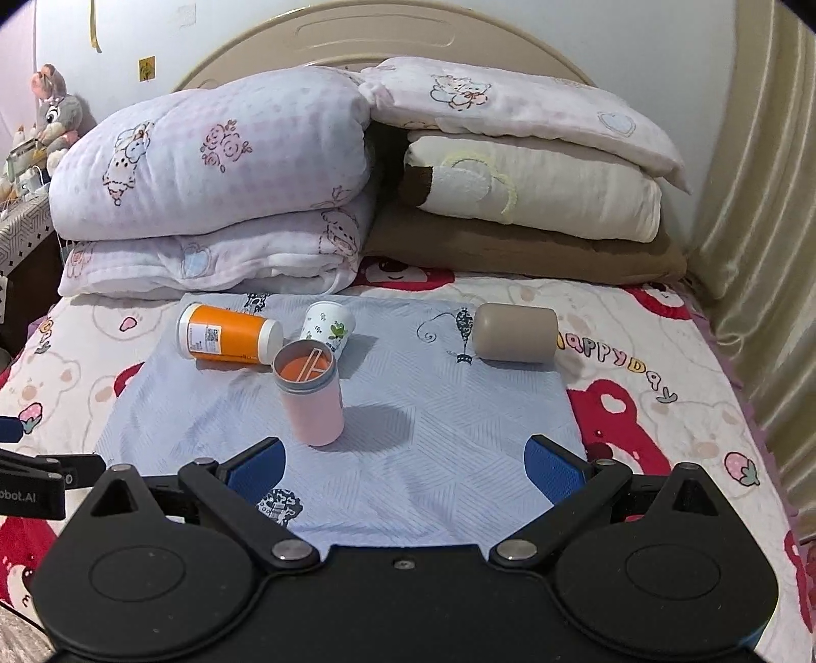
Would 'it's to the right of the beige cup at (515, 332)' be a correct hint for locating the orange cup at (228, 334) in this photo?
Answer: no
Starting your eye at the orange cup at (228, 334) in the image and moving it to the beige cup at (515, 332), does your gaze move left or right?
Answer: right
